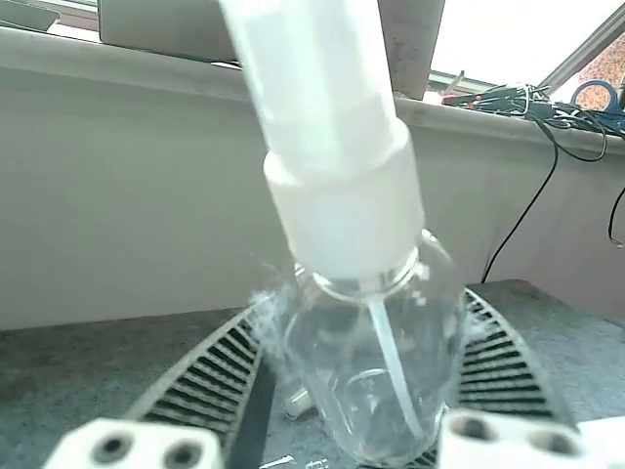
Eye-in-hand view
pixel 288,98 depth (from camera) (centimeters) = 7.6
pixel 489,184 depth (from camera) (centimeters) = 69.0
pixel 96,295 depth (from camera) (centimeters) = 45.5
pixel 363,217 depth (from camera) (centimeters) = 8.6
